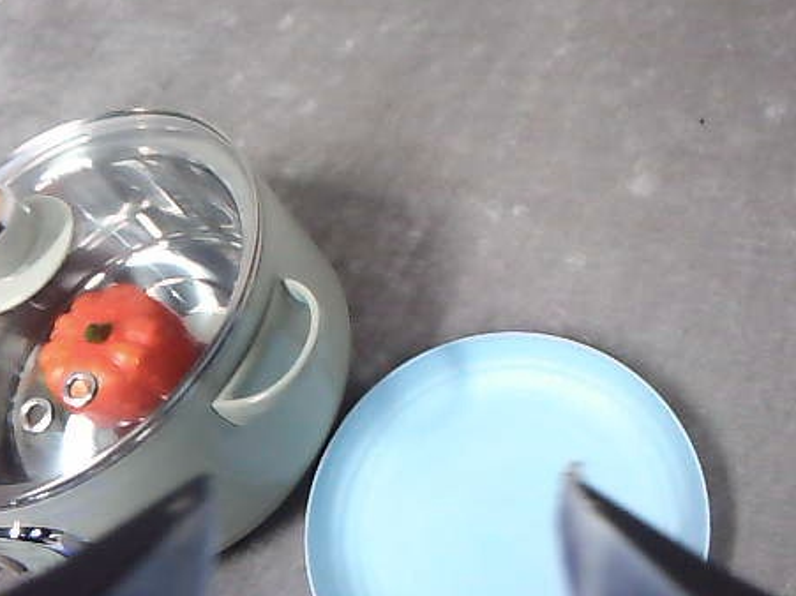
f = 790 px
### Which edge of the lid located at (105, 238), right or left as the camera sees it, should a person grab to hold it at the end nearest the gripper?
Right

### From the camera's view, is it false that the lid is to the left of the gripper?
No

